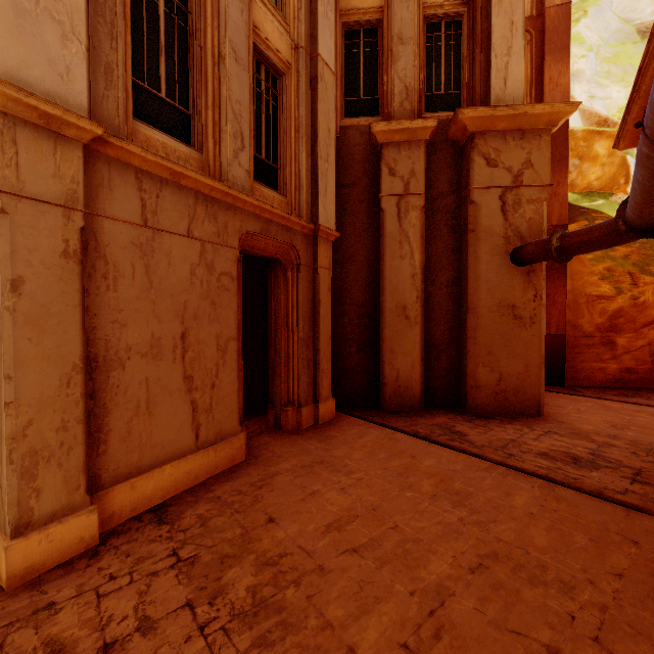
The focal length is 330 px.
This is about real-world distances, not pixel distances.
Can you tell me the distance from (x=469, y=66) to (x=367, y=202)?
14.4 ft

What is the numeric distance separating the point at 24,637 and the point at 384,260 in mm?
8477

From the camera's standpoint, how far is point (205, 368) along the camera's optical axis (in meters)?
5.12

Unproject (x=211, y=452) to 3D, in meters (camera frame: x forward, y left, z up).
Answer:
(5.17, 1.83, -1.98)

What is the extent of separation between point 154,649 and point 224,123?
6503 millimetres

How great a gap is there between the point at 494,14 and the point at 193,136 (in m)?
8.54

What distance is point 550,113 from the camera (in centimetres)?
779

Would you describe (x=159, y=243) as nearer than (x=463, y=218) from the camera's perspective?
Yes

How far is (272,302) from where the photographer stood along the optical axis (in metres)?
7.39

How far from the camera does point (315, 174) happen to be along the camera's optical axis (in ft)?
24.6

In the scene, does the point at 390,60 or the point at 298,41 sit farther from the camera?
the point at 390,60

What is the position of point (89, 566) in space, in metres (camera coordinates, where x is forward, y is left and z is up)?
(3.30, 2.40, -2.42)

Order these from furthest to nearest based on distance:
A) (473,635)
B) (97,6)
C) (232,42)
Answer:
(232,42) → (97,6) → (473,635)

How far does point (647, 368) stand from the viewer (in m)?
11.5

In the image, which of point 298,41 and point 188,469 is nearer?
point 188,469

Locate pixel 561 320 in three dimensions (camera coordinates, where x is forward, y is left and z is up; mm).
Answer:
(11734, -8416, 238)

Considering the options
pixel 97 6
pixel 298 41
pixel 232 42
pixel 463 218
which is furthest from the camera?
pixel 463 218

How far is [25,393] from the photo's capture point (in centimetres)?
313

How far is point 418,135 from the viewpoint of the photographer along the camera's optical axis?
848 centimetres

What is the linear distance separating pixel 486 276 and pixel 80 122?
8.25 metres

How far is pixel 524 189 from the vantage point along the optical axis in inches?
320

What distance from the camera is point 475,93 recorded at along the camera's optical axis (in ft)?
28.5

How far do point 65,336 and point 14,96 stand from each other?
7.30ft
